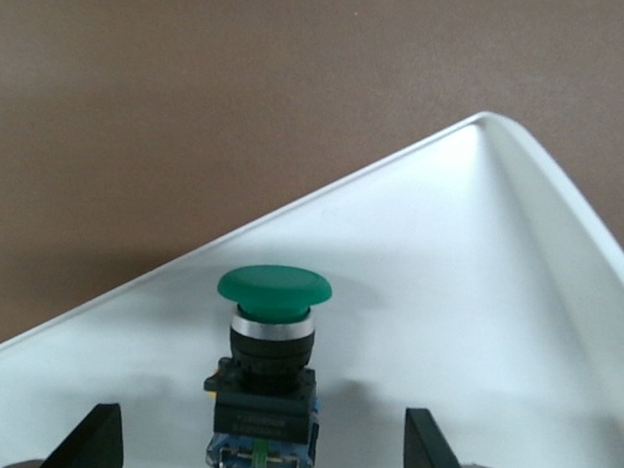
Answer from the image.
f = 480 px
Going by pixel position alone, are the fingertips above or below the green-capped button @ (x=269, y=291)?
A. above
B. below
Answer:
B.
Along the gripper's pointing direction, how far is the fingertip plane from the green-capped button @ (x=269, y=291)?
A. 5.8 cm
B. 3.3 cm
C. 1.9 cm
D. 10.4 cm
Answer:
B.
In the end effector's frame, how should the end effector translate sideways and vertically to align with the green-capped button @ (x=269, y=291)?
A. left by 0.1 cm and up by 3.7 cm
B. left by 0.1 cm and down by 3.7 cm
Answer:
A.
